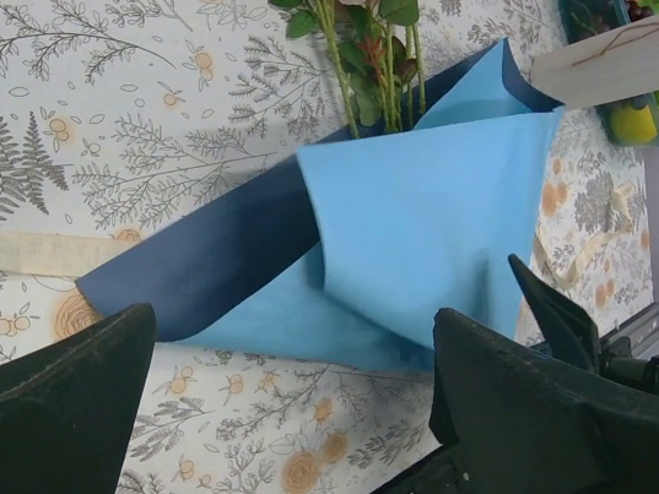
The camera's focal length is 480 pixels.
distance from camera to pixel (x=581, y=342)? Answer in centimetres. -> 35.8 cm.
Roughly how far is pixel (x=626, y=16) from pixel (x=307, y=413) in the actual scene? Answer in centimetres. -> I get 63.5 cm.
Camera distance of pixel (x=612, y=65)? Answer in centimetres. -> 57.9 cm.
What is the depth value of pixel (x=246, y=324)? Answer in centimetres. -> Close to 31.0 cm.
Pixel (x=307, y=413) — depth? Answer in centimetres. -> Roughly 40.6 cm from the viewpoint.
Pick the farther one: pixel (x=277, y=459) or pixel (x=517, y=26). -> That's pixel (x=517, y=26).
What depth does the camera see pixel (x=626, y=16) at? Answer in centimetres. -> Roughly 64.3 cm.
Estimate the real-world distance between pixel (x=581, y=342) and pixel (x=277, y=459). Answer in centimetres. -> Looks like 24.9 cm.
